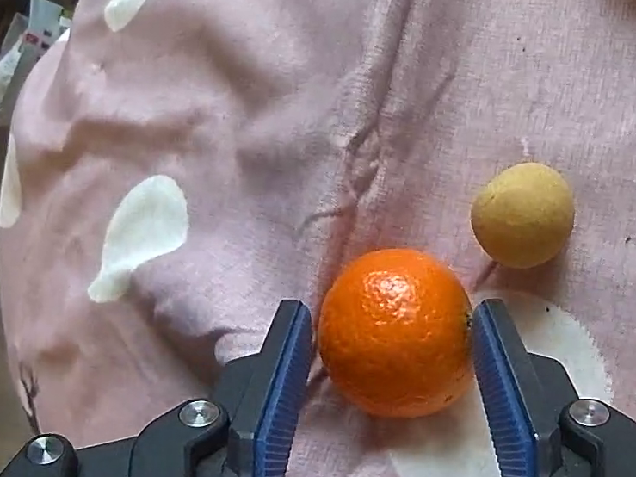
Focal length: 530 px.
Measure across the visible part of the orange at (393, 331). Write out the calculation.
Physical span ≈ 4.1 cm
Edges: (389, 250), (398, 417)
Apparent span = √((398 - 389)² + (417 - 250)²) = 167 px
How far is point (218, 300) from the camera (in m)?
0.157
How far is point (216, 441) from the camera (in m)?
0.073
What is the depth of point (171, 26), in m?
0.258
